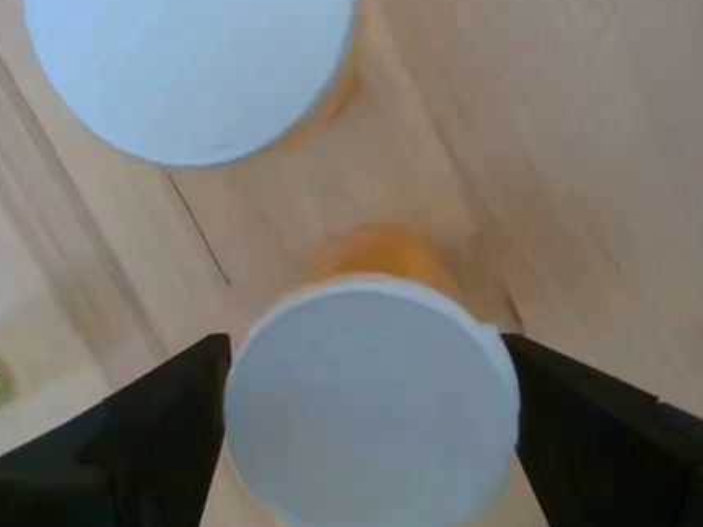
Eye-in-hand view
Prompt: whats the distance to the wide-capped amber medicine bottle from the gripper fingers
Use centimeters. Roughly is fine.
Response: 3

